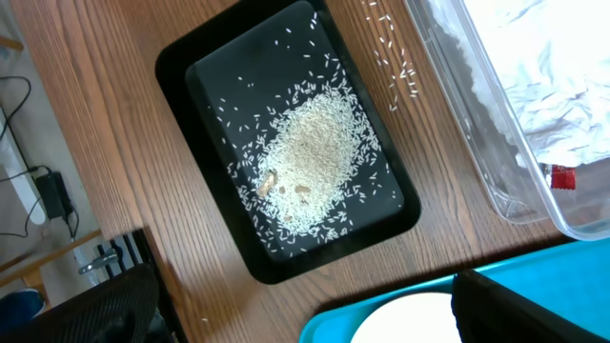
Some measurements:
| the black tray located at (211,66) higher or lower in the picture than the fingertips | Higher |
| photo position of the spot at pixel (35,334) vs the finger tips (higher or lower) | Lower |
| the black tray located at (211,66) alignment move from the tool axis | Left: 0.11 m / up: 0.03 m |
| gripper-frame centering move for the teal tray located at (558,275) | Right: 0.25 m / down: 0.15 m |
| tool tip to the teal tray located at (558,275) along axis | 0.16 m |
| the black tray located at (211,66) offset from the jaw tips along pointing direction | 0.30 m |
